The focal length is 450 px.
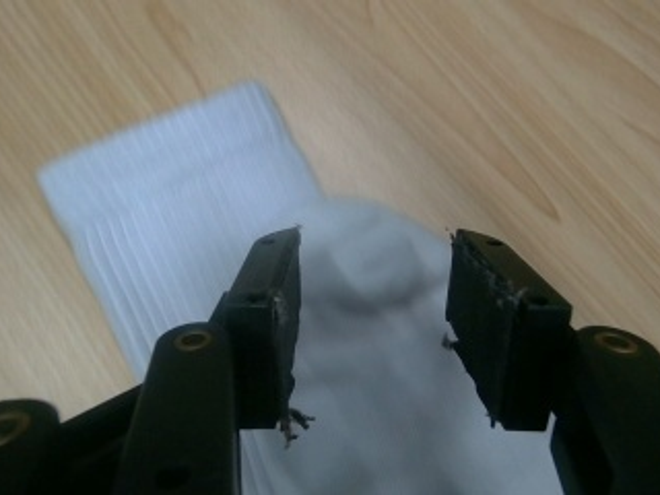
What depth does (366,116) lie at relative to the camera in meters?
0.148

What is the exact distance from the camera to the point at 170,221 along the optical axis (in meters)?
0.132

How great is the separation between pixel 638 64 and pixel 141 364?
19.8 centimetres

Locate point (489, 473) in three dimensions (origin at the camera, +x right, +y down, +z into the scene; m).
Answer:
(0.045, 0.064, 0.125)

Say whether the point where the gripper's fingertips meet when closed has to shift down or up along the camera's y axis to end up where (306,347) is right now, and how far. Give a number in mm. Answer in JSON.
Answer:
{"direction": "down", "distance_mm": 22}

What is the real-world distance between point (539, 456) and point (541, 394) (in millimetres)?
70

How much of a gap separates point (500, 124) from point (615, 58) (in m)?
0.056

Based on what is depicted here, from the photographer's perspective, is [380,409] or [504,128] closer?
[380,409]

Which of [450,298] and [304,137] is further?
[304,137]

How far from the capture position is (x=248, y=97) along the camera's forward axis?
145 millimetres

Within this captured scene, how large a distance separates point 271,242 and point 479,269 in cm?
4.3

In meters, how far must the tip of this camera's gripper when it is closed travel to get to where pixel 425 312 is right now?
0.033

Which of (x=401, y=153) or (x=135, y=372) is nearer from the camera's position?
(x=135, y=372)

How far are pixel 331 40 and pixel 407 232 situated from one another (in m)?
0.072

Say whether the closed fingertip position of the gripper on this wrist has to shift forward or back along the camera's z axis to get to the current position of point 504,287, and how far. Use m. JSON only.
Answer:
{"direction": "back", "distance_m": 0.036}

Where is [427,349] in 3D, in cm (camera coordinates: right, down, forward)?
(2.9, 3.0, 13.2)

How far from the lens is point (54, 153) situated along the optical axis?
13.5 cm

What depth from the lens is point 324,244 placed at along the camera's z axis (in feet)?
0.448

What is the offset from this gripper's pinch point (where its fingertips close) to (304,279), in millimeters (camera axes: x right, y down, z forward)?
(-17, 3, 21)

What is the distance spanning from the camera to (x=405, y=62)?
0.155m

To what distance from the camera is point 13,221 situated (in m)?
0.130

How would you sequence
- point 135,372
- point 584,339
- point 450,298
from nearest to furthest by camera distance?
point 584,339
point 450,298
point 135,372

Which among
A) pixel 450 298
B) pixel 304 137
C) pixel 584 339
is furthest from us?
pixel 304 137

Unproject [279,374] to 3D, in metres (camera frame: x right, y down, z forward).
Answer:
(-0.008, 0.021, 0.074)

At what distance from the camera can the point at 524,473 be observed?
0.126 metres

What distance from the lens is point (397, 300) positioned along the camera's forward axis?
13.5 cm
